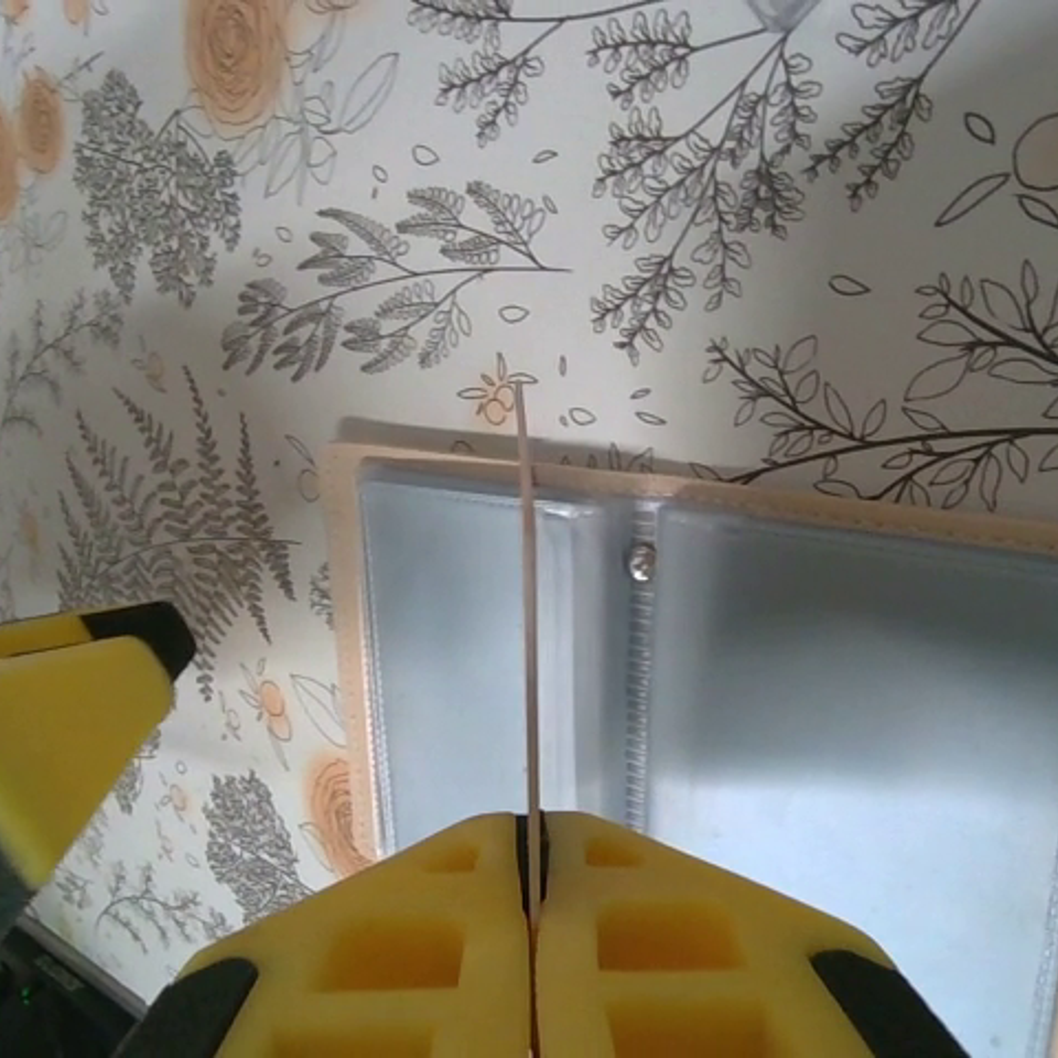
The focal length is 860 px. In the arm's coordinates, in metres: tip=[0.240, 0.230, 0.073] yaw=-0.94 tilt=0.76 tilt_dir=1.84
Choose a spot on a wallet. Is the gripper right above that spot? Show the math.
Wallet: pixel (867, 706)
Spot straight below the gripper: (761, 701)
Error right in the image ≈ 0.015 m
Error up in the image ≈ 0.002 m
Image right, in the arm's axes = (cos(yaw), sin(yaw)) = (cos(-0.94), sin(-0.94)) = (0.590, -0.808)
Image up, in the arm's axes = (-sin(yaw), cos(yaw)) = (0.808, 0.590)
Move = error right · image right + error up · image up = 0.015 · (0.590, -0.808) + 0.002 · (0.808, 0.590) = (0.010, -0.011) m
Goal = tip + move = (0.240, 0.230) + (0.010, -0.011) = (0.250, 0.219) m
Distance to move = √(0.010² + (-0.011)²) = 0.015 m
Lined up (within 0.02 m)? 0.015 < 0.02, so yes
